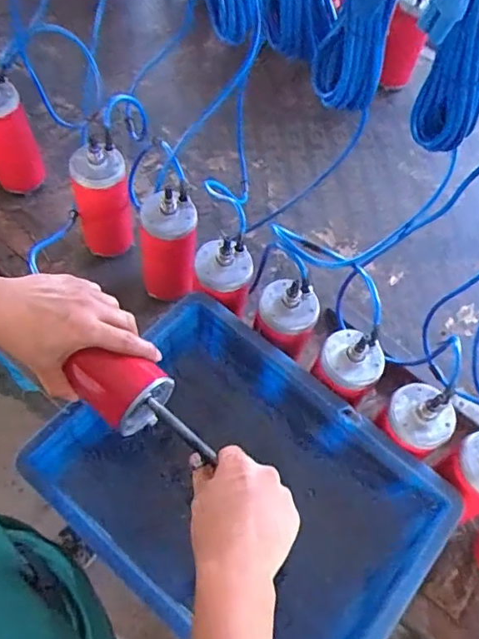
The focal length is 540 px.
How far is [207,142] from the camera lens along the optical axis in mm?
998

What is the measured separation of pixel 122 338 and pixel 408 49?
93.9 cm

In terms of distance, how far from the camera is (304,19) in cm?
62.0

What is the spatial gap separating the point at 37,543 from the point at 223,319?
1.038 feet

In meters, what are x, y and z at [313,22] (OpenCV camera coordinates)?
(0.083, -0.333, 0.618)

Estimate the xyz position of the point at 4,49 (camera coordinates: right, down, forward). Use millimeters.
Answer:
(-432, -496, 1003)

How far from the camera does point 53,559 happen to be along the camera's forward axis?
0.513 meters

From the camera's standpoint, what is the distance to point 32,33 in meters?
1.010

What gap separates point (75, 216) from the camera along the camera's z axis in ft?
2.673

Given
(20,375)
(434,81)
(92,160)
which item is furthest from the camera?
(20,375)

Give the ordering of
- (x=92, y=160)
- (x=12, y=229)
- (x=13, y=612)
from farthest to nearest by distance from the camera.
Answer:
(x=12, y=229)
(x=92, y=160)
(x=13, y=612)

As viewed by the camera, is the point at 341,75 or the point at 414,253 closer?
the point at 341,75

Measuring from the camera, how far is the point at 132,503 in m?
0.625

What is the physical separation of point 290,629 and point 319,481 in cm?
16.0

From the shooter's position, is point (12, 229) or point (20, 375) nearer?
point (12, 229)

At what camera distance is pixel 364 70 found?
55.8 cm

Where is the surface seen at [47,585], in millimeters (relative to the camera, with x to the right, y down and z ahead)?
(-171, 237, 474)

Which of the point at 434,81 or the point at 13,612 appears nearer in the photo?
the point at 13,612

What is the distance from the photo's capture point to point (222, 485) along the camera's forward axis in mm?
466

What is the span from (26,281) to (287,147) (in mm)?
630

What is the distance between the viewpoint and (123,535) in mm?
610

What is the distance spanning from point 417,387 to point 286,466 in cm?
17.9

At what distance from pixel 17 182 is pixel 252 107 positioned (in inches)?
17.25
